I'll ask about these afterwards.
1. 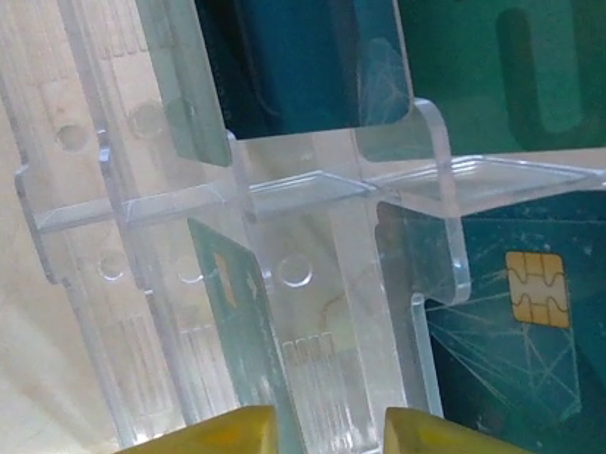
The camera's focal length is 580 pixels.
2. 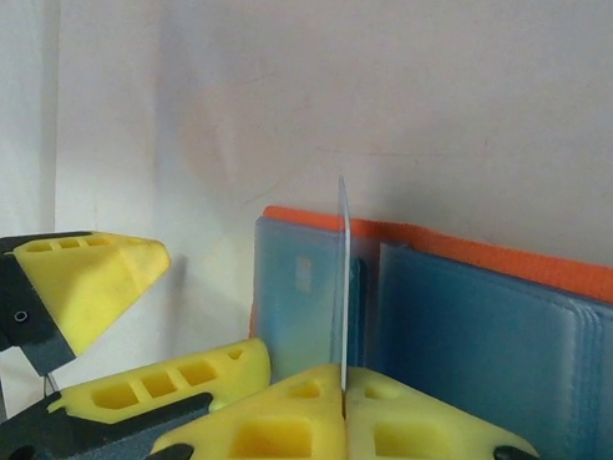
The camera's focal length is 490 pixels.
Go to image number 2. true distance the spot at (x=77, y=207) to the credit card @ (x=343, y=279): 41.1 centimeters.
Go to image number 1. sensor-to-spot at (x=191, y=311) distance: 16.7 centimeters.
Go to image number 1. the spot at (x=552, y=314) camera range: 7.9 centimeters.
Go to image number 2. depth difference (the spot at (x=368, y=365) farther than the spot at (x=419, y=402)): 5.2 centimeters.
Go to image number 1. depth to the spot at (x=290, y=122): 8.8 centimeters.
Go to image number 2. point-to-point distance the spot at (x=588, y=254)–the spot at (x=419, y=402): 4.3 centimeters.
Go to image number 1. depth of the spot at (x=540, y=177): 7.4 centimeters.
